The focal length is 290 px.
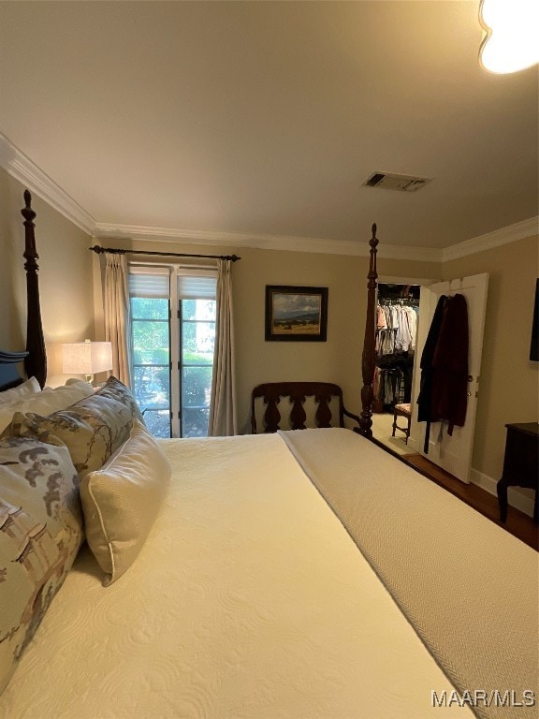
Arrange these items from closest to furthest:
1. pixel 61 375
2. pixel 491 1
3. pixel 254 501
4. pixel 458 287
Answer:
pixel 491 1 → pixel 254 501 → pixel 61 375 → pixel 458 287

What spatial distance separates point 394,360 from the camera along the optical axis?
500 cm

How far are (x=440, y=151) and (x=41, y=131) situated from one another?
2.00 meters

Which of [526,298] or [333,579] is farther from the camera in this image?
[526,298]

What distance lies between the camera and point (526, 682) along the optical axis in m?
0.60

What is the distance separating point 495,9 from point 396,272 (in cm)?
268

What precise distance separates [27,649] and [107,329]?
2.51 m

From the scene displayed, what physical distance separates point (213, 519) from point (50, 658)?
1.78 feet

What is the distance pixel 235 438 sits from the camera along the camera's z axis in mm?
1896

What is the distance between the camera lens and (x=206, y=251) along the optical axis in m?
2.95

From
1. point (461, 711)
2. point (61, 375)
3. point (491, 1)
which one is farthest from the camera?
point (61, 375)

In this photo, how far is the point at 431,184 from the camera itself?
1.84 m

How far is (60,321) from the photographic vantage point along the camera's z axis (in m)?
2.20

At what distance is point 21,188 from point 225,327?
67.2 inches

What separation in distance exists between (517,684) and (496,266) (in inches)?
121

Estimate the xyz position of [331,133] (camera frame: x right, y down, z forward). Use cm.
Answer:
(30, -108, 139)

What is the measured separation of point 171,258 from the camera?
2887 mm

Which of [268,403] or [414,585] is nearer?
[414,585]

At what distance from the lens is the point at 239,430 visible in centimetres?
313

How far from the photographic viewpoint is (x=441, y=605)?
771mm

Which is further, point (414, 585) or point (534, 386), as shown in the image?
point (534, 386)

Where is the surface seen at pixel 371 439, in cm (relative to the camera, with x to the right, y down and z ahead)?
(70, 55, 201)

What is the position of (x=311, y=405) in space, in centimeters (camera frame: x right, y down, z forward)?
(46, 51, 323)
